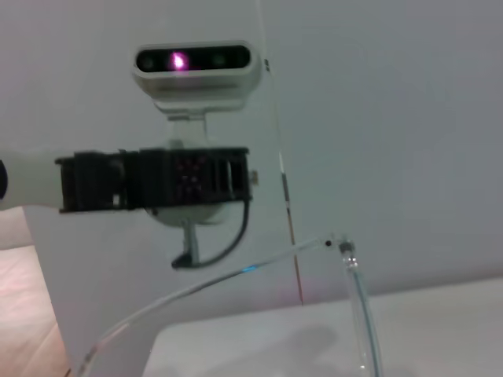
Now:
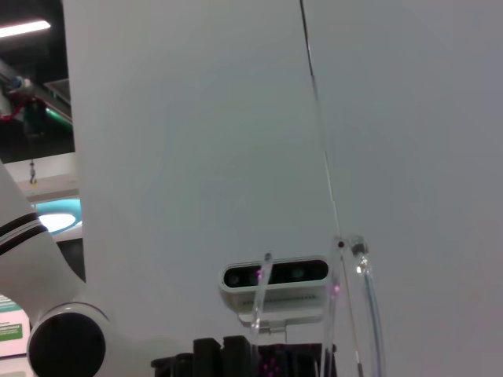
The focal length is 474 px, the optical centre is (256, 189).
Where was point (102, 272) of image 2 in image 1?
[6, 89]
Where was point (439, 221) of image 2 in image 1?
[371, 30]
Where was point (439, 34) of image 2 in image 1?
out of view
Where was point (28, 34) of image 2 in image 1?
out of view
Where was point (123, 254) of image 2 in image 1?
[27, 68]
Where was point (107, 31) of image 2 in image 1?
out of view
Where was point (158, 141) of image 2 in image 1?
out of view
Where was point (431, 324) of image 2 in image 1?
[352, 136]
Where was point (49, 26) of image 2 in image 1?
out of view
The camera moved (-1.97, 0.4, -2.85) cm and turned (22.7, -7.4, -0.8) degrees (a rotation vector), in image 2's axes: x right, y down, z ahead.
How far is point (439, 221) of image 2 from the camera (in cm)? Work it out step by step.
Same point in image 1: (371, 30)
Lens distortion: small
Corrected for the turn = (371, 30) rotated by (-22.7, 7.4, 0.8) degrees = (432, 223)
Disparity in x = 432 - 439 = -7 px, too small to triangulate
Depth by eye ~ 70.0 cm
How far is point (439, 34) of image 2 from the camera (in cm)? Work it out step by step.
Same point in image 1: out of view, so can't triangulate
Depth by eye ~ 73.6 cm
